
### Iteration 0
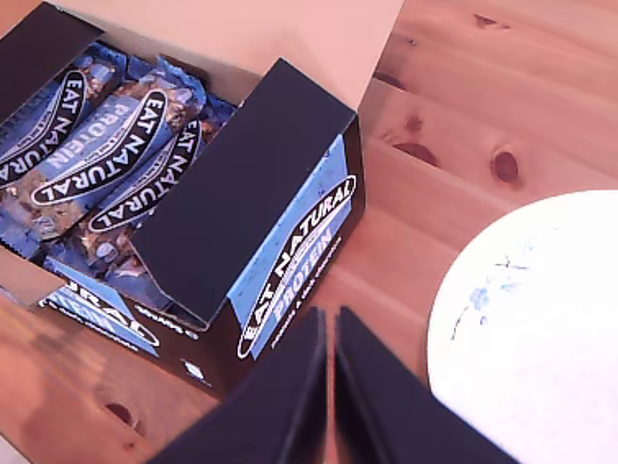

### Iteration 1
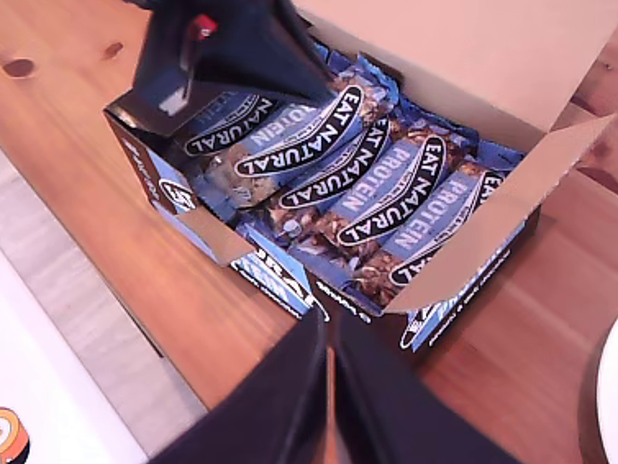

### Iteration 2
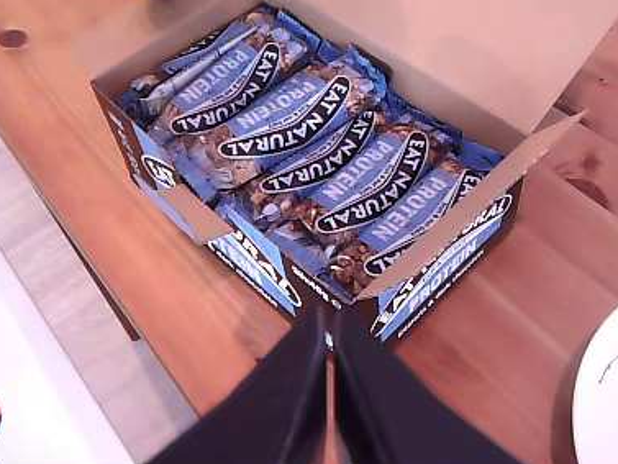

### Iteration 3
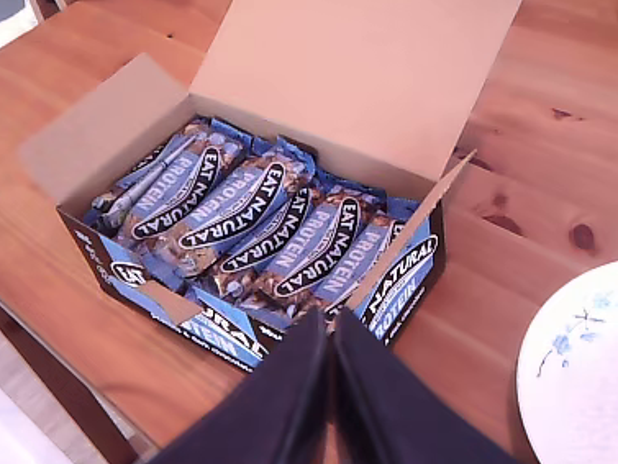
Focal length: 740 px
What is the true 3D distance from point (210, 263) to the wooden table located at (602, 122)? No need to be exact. 35 centimetres
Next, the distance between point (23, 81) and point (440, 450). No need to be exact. 82 centimetres
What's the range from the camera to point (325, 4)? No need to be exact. 55 centimetres
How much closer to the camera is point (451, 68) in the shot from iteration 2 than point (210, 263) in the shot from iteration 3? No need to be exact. 7 centimetres
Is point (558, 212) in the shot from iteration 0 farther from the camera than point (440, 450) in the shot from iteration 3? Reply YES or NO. YES
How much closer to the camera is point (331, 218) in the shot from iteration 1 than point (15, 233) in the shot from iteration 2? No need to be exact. 103 centimetres
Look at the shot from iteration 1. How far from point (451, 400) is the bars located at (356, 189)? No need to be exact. 13 centimetres
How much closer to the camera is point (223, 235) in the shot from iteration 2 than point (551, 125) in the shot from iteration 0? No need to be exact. 8 centimetres
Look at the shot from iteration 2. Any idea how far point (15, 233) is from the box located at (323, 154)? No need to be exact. 116 centimetres
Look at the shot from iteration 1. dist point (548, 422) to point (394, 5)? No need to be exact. 26 centimetres
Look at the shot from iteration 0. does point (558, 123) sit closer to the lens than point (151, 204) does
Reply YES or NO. NO
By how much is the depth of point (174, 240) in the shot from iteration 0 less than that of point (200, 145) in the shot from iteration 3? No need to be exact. 24 centimetres
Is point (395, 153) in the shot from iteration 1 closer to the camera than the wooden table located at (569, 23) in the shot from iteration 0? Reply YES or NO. YES
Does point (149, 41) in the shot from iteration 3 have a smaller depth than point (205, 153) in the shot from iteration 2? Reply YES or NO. NO
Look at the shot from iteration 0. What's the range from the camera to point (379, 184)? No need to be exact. 47 centimetres
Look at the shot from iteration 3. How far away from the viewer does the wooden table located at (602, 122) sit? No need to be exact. 61 centimetres
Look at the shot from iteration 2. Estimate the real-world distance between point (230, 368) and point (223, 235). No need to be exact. 8 centimetres
